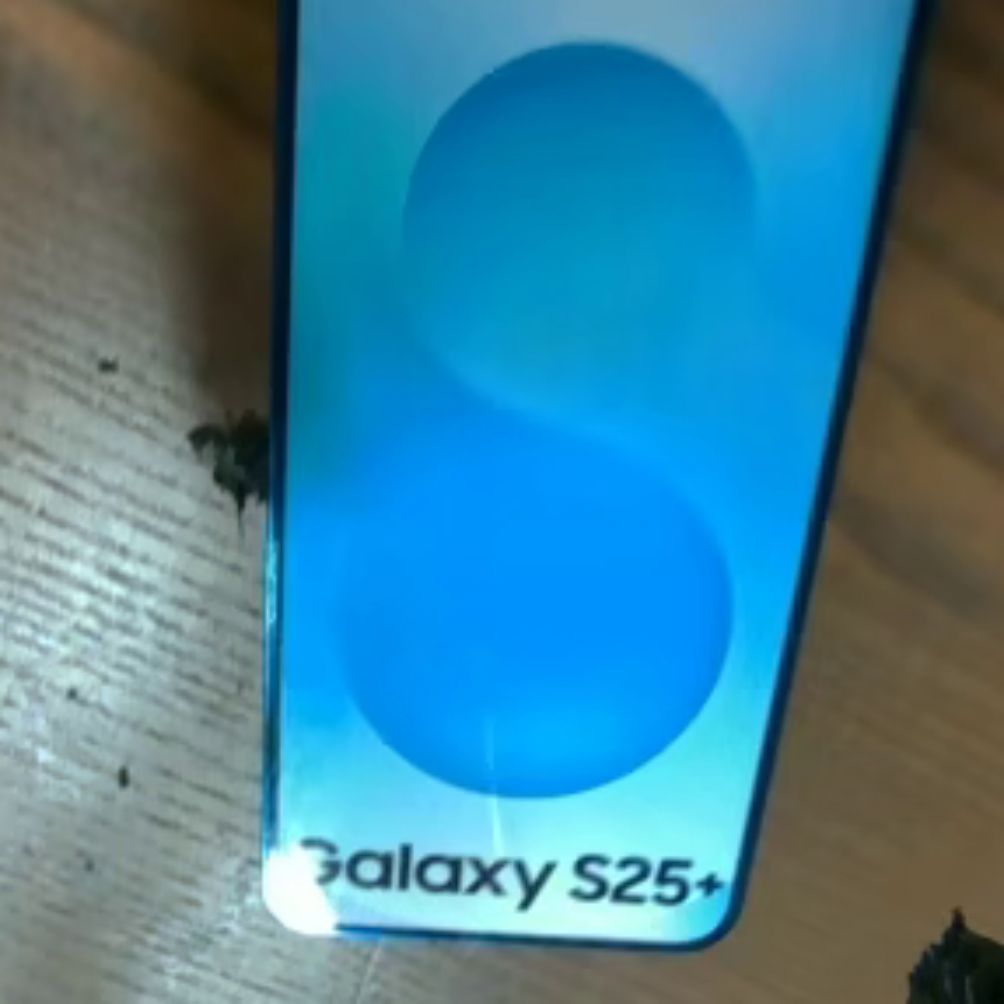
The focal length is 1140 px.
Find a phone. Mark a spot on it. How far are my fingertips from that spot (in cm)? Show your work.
Where the fingertips would meet: at (379, 995), depth ≈ 9.5 cm
Phone: at (585, 134), depth ≈ 13.5 cm
Ahead = object depth - fingertip depth = 13.5 - 9.5 = 4.0 cm
Right of the fingertips ≈ 2.4 cm
Down from the fingertips ≈ -8.8 cm
Distance = √(ahead² + right² + down²) = √(4.0² + 2.4² + (-8.8)²) = 10.0 cm
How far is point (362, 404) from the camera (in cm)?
14.8
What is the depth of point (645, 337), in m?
0.144
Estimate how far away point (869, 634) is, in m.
0.171
